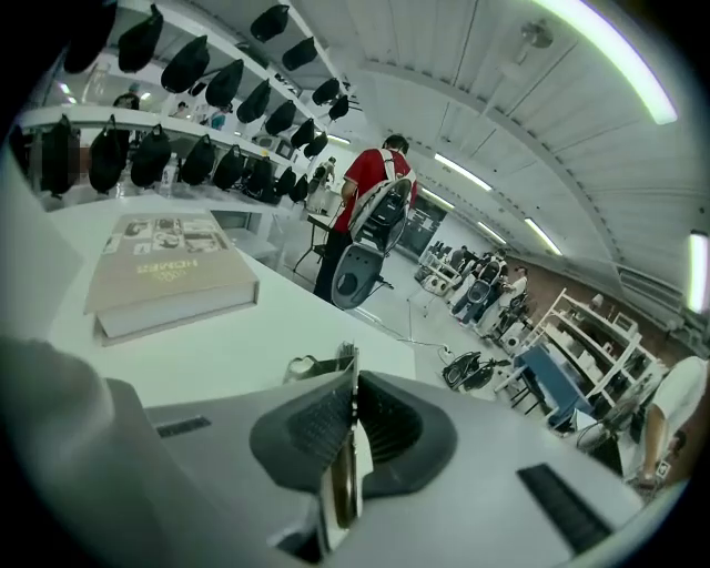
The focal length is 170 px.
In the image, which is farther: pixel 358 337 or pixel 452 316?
pixel 452 316

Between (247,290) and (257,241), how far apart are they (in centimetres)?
189.7

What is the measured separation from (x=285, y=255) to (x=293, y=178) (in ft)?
3.591

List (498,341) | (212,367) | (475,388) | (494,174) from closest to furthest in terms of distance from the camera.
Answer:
(212,367)
(475,388)
(494,174)
(498,341)

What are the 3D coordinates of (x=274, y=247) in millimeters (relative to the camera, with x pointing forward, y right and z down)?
(1712, -947, -434)

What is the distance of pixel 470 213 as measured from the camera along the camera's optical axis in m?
3.840

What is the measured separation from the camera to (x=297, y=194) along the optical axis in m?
1.343

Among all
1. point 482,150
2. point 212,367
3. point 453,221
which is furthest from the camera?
point 453,221

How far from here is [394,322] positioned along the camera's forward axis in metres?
1.937

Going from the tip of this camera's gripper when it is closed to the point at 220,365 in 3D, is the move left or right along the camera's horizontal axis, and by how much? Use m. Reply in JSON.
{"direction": "left", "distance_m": 0.114}

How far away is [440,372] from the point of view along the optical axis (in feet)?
4.881

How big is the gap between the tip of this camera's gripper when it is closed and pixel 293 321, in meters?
0.120

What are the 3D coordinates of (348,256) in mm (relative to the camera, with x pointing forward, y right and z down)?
(1037, -69, -190)

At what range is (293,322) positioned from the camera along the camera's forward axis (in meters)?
0.197

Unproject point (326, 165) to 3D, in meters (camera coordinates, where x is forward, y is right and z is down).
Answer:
(3.670, -0.845, -3.089)

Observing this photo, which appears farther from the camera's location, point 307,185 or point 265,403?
point 307,185

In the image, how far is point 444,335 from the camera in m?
2.235

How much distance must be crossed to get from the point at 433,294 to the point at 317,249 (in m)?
3.021

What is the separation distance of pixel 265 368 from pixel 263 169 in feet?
4.127

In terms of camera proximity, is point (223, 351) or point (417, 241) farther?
point (417, 241)

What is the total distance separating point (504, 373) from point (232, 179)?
3853 mm

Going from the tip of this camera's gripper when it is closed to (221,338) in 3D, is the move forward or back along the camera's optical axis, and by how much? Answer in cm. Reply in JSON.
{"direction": "forward", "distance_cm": 2.3}

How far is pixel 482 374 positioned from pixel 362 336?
1.566 meters

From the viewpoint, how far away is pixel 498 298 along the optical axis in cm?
273.0

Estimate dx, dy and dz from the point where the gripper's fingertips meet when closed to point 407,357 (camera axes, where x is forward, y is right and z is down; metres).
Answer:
(0.141, 0.083, 0.059)

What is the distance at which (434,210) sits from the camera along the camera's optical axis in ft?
13.508

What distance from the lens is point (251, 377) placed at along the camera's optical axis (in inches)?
4.74
